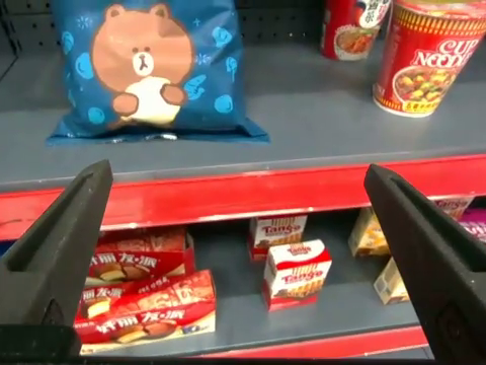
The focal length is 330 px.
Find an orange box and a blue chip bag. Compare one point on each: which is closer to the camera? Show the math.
Orange box: at (298, 263), depth ≈ 56.0 cm
Blue chip bag: at (154, 50), depth ≈ 27.9 cm
Comparison: 27.9 < 56.0
Closer to the camera: blue chip bag
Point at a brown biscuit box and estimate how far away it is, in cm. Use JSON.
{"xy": [139, 312], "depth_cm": 51.7}
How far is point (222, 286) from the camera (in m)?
0.663
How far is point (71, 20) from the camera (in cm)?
27.8
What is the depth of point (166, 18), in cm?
27.6
